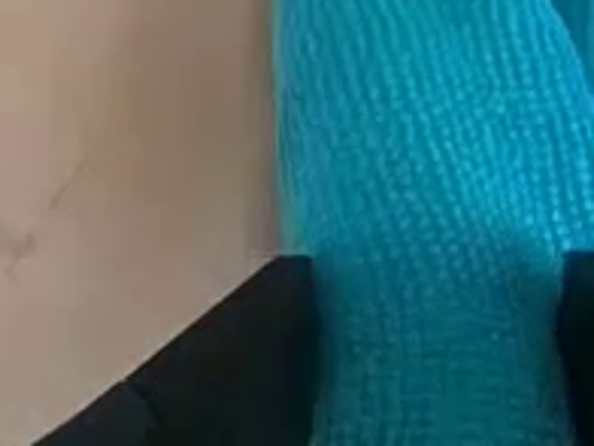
Operator: Estimate the camera's range to the point at (213, 89). Answer in a sentence.
Robot: The depth is 5.4 inches.
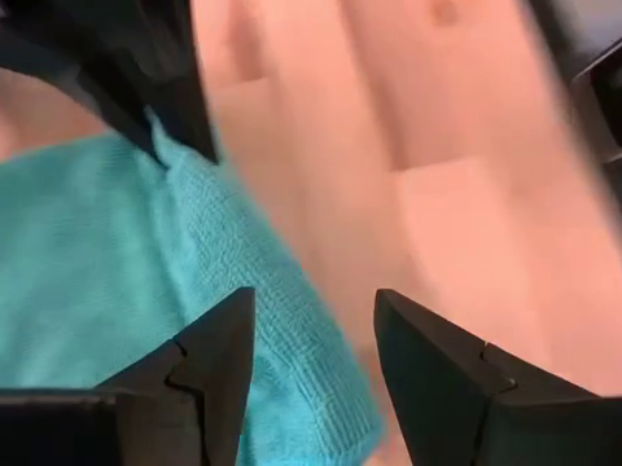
Operator: Estimate the camera's range to the point at (410, 443). Answer in a sentence.
Robot: The depth is 3.4 inches.
